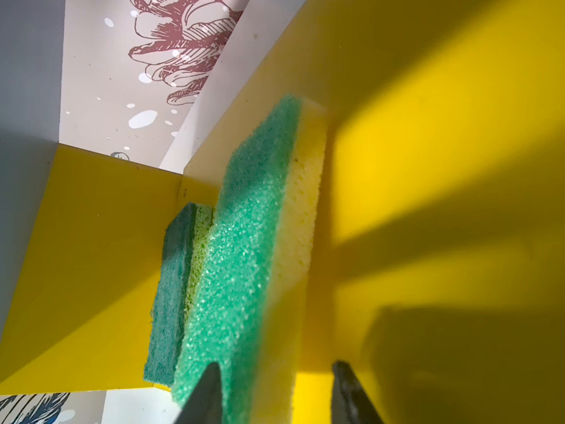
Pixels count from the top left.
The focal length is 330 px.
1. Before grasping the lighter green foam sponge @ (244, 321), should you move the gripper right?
Nope
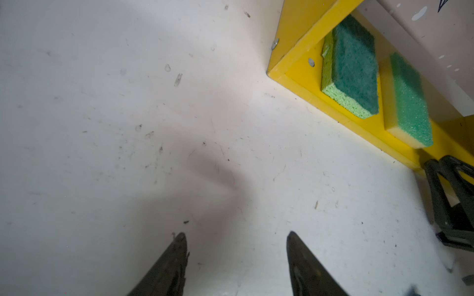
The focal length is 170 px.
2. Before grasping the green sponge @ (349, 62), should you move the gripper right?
Yep
